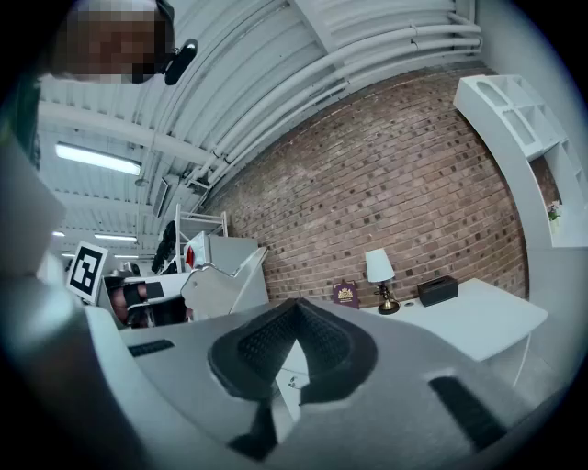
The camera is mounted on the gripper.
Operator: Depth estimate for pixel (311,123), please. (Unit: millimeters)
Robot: 1186 millimeters.
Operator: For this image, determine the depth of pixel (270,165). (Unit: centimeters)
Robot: 142 centimeters.
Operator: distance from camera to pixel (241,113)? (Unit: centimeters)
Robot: 128 centimeters.
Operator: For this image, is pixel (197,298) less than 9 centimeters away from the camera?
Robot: No.
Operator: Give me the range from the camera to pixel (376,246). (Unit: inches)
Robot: 33 inches.
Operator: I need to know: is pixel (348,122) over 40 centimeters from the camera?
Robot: Yes.
